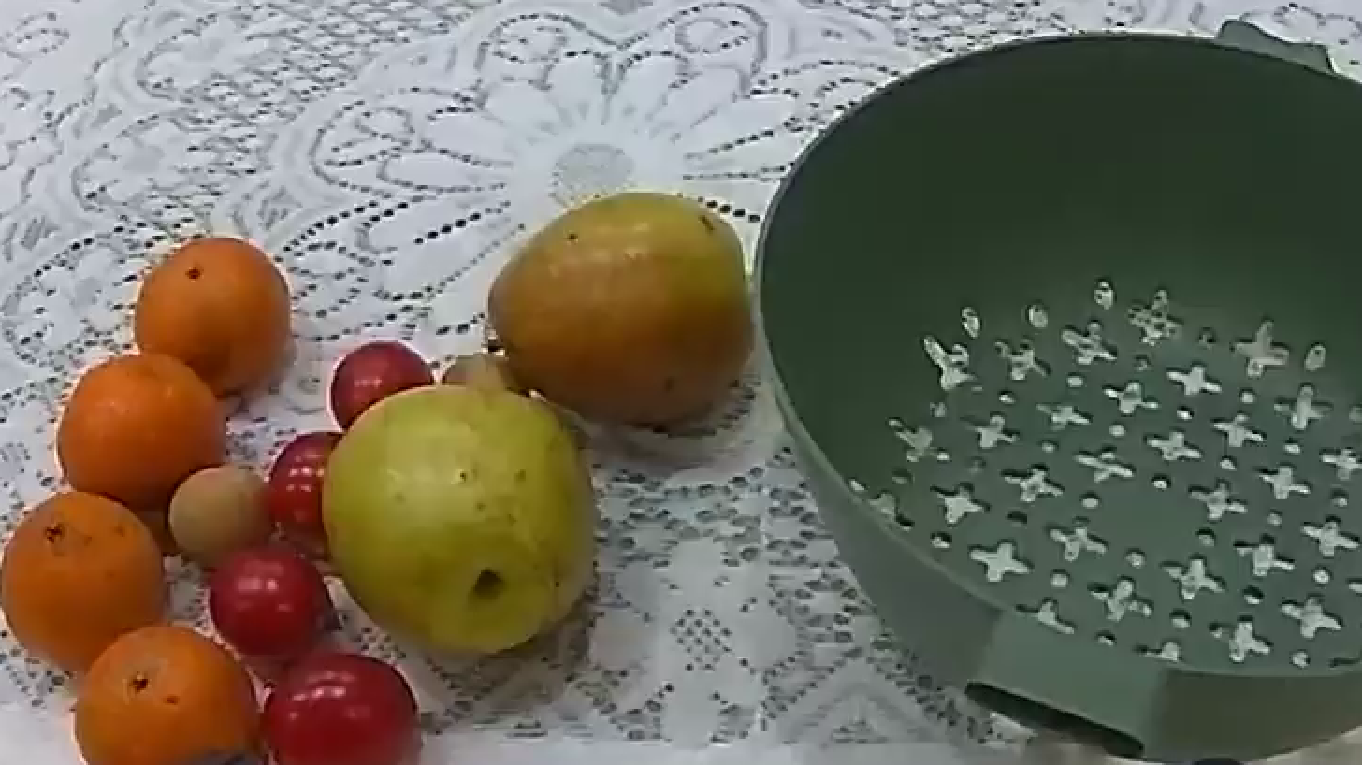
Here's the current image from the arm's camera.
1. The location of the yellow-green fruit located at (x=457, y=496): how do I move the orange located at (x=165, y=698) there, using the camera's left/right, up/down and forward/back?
right 6.6 centimetres, then up 4.5 centimetres, then forward 0.9 centimetres
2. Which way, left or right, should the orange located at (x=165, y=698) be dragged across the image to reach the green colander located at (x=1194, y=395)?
right
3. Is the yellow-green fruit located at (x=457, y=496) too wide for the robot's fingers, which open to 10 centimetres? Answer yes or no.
no
